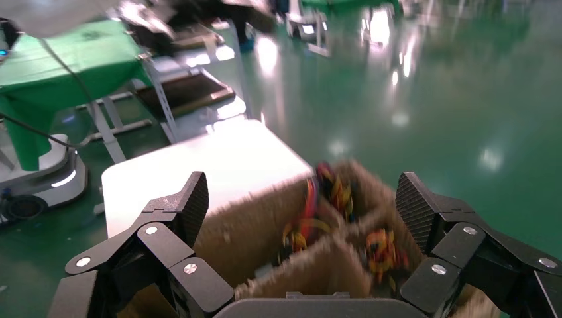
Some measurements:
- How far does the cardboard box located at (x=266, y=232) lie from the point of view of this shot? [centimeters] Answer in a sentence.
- In camera coordinates, the cardboard box located at (x=266, y=232) has a depth of 44.8 cm.
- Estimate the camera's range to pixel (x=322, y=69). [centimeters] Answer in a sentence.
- Pixel (x=322, y=69) lies at roughly 336.6 cm from the camera.
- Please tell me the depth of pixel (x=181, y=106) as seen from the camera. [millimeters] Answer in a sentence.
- Pixel (x=181, y=106) has a depth from the camera of 1754 mm.
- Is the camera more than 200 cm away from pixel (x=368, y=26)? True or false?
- true
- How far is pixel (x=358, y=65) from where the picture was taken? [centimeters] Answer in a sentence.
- Along the camera's viewing axis, pixel (x=358, y=65) is 338.8 cm out.
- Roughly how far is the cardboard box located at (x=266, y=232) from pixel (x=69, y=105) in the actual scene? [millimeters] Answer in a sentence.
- The direct distance between the cardboard box located at (x=266, y=232) and pixel (x=69, y=105) works out to 1244 mm.
